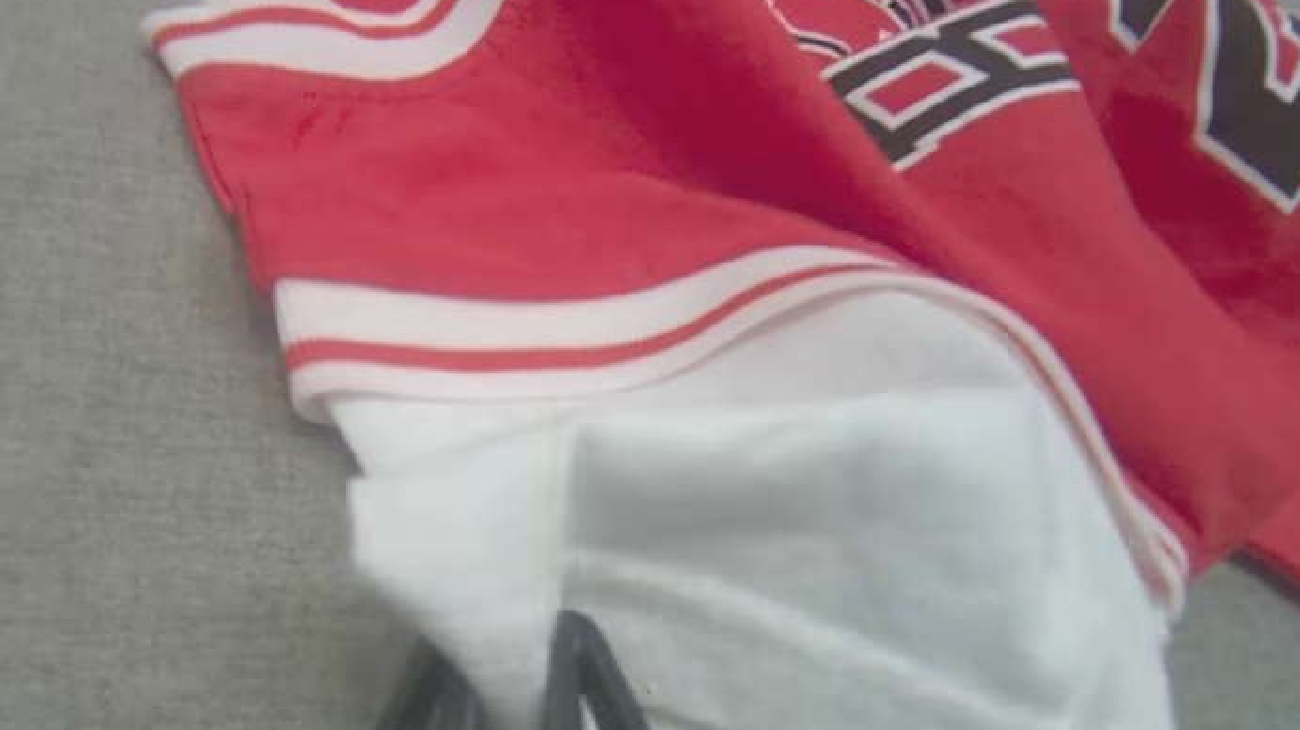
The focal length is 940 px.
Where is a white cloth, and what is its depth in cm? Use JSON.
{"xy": [823, 522], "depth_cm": 10.4}
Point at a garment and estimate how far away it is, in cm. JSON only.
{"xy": [631, 102], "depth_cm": 16.9}
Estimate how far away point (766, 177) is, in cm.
15.9
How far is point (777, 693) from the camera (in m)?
0.110
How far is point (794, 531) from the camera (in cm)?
10.5
